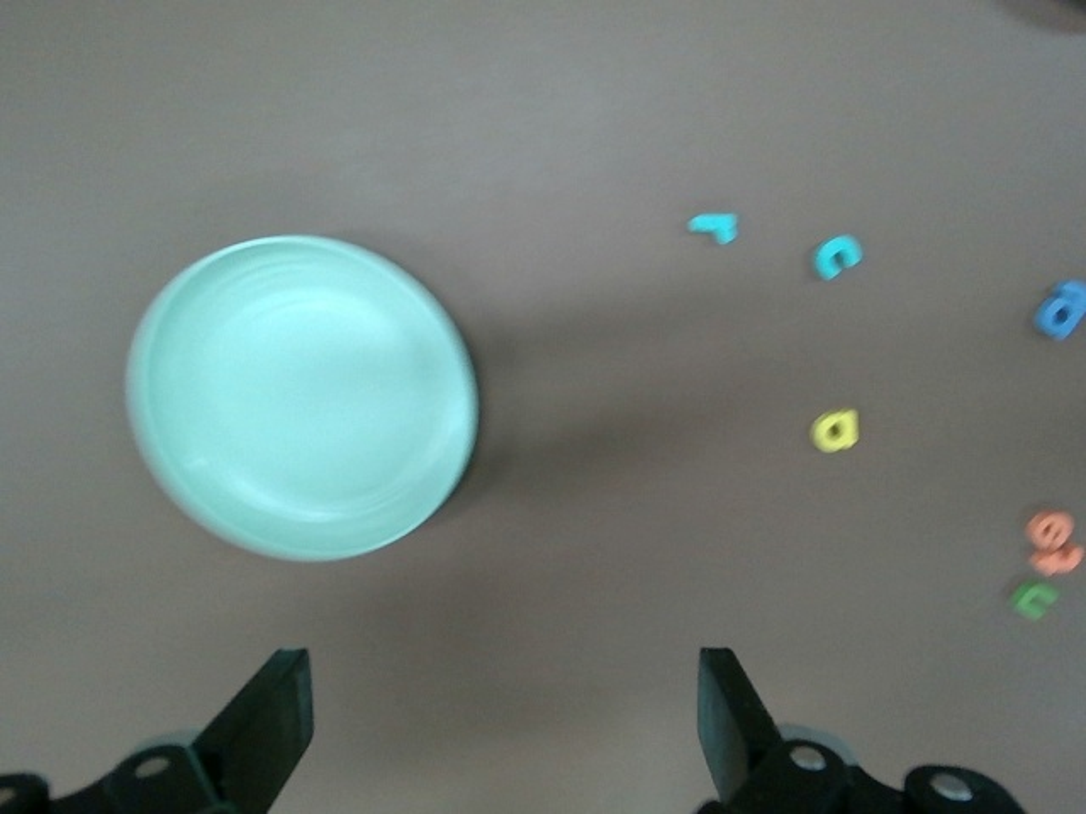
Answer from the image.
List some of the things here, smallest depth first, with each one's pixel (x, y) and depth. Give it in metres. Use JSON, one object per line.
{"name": "turquoise plate", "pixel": [297, 397], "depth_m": 0.406}
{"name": "yellow letter", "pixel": [835, 431], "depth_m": 0.435}

